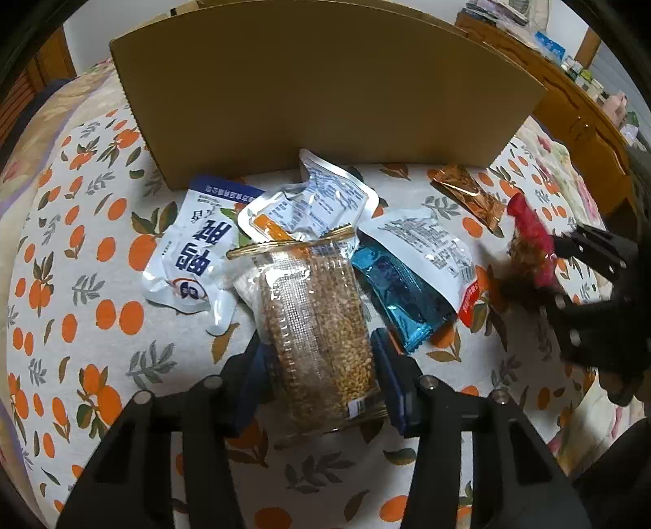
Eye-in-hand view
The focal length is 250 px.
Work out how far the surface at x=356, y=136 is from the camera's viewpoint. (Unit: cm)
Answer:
Its depth is about 15.3 cm.
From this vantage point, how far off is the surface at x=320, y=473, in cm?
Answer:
Estimated at 9.9 cm.
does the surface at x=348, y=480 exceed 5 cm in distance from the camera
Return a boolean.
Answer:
True
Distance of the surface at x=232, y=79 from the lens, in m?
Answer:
0.092 m.
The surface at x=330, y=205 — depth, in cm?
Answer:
Estimated at 14.8 cm.
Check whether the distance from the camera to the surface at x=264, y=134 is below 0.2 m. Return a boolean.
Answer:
True
